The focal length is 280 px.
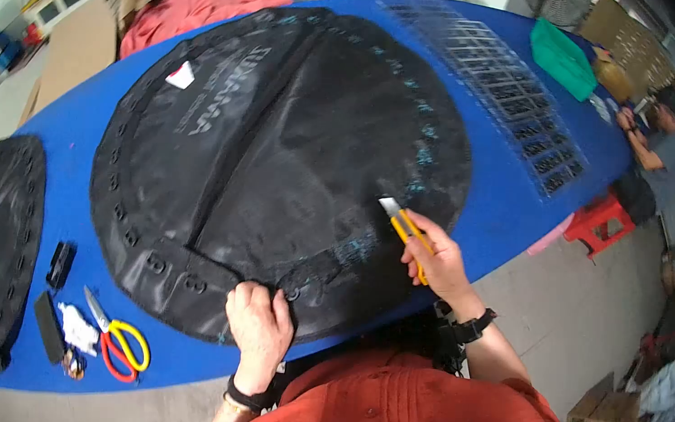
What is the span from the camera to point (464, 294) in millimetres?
386

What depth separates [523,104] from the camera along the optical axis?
0.614 m

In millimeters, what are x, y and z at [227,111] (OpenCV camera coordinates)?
(-229, -215, 532)

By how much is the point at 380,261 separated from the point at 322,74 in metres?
0.440

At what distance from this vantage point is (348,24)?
0.695 metres

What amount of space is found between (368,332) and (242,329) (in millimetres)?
207

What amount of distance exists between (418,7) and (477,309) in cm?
99.6

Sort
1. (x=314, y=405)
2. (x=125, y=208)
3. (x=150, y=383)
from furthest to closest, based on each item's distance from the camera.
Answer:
(x=125, y=208) → (x=150, y=383) → (x=314, y=405)

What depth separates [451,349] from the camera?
0.417 meters

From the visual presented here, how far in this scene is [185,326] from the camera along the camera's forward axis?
0.382m

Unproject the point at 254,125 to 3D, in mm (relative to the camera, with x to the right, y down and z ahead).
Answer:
(-168, -179, 538)

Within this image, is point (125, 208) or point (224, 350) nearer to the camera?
point (224, 350)

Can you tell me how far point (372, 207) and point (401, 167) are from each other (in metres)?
0.107

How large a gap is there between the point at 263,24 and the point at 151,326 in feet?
2.655

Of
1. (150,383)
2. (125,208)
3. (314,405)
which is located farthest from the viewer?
(125,208)

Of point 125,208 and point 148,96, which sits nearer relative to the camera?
point 125,208

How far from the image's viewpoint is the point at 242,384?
33.2 cm

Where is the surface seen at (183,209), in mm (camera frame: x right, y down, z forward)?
(-276, -5, 447)

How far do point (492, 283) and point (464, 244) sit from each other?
98.4cm

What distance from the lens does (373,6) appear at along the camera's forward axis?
2.511ft

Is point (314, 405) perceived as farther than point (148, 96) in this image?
No

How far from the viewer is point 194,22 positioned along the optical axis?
99.5cm

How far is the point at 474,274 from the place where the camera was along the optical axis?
480 mm
